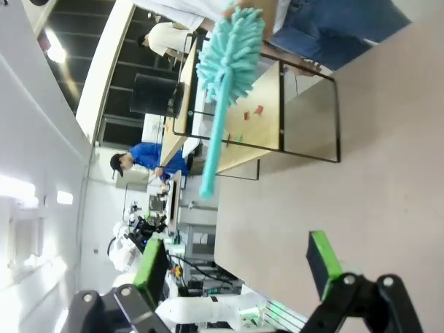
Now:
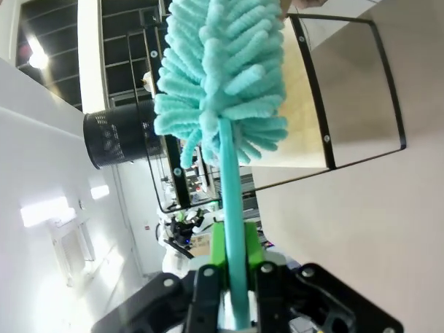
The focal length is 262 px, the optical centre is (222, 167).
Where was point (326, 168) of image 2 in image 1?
[278, 149]
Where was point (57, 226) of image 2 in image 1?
[18, 207]
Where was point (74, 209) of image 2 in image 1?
[38, 201]
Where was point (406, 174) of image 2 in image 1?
[337, 181]
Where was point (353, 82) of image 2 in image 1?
[313, 120]
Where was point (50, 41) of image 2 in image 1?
[68, 42]
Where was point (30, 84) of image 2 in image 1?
[44, 69]
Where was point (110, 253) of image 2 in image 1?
[56, 258]
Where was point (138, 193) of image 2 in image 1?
[98, 215]
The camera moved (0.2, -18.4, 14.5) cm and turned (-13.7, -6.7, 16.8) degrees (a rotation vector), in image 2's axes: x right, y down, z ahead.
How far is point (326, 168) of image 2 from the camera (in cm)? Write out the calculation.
Match in image 1: (278, 149)
Lens distortion: too large to triangulate
Depth ~ 30.6 cm
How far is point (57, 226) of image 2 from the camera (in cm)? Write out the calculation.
Match in image 1: (18, 207)
Lens distortion: too large to triangulate
Depth ~ 245.6 cm
